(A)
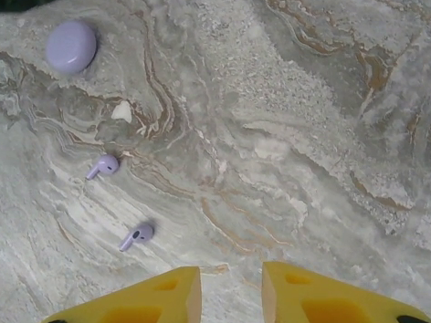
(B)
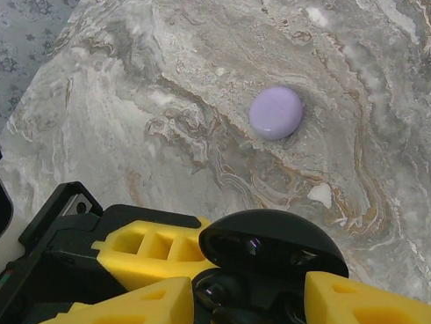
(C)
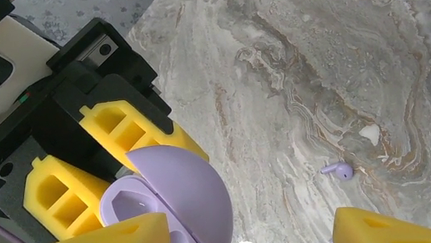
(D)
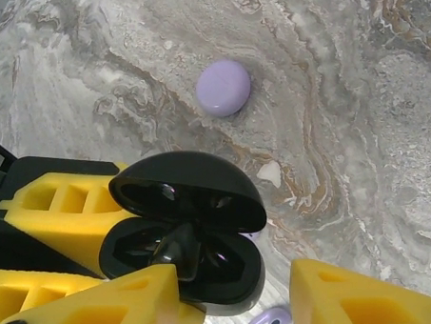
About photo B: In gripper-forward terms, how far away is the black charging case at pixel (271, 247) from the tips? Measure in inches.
0.5 inches.
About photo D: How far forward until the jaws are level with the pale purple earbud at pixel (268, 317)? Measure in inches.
4.4 inches.
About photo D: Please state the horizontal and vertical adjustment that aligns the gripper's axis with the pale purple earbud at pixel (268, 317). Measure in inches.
Right: 1.1 inches, down: 6.0 inches.
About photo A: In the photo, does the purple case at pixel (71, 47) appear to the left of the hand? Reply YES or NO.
YES.
